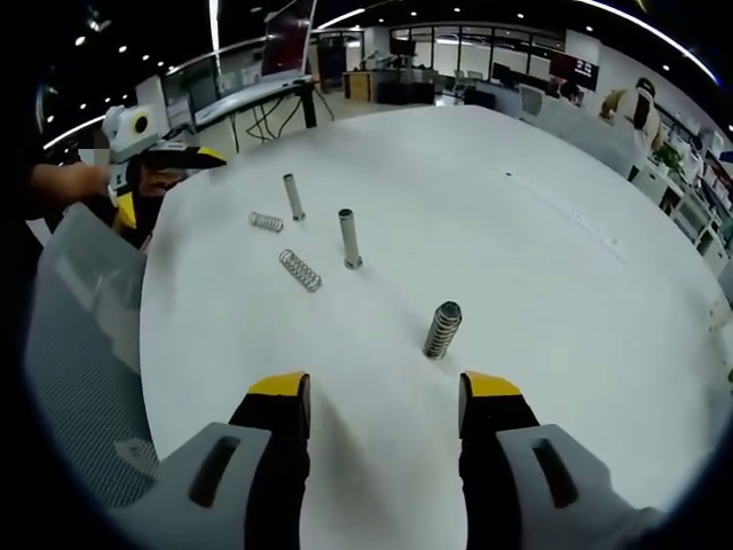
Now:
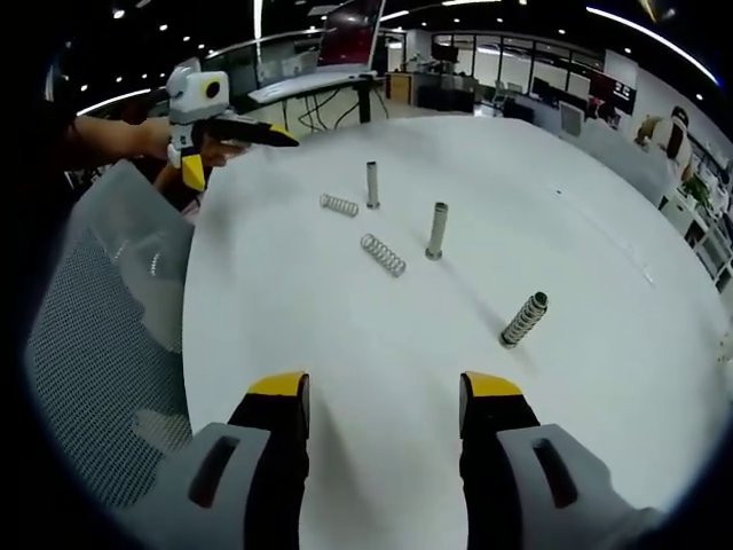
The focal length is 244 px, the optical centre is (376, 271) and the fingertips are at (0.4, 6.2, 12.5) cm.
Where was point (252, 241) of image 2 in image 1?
[191, 268]
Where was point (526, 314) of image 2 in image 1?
[438, 327]
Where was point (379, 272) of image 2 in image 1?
[296, 288]
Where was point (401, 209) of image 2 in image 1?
[327, 217]
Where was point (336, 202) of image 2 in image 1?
[262, 219]
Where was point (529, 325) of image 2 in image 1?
[448, 337]
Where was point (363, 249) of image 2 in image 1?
[282, 265]
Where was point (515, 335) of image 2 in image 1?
[437, 347]
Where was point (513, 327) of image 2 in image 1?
[431, 340]
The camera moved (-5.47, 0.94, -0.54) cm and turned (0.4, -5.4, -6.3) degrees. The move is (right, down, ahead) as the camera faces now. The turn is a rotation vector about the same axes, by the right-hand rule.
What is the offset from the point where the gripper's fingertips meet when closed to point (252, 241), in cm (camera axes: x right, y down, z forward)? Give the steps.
Same point in image 1: (191, 268)
Lens distortion: too large to triangulate
Depth by eye ≈ 25.8 cm
Right of the camera ≈ -14.6 cm
Down from the camera ≈ -3.6 cm
Offset = (right, down, depth) - fingertips = (-14.6, -3.6, 25.8) - (0.4, 6.2, 12.5) = (-15.0, -9.8, 13.3) cm
If I closed now, would that point be between the fingertips? no
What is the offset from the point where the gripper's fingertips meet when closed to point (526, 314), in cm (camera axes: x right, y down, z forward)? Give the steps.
Same point in image 1: (438, 327)
Lens distortion: too large to triangulate
Depth by eye ≈ 14.1 cm
Right of the camera ≈ 10.1 cm
Down from the camera ≈ 2.9 cm
Offset = (right, down, depth) - fingertips = (10.1, 2.9, 14.1) - (0.4, 6.2, 12.5) = (9.7, -3.3, 1.6) cm
If I closed now, would that point be between the fingertips? no
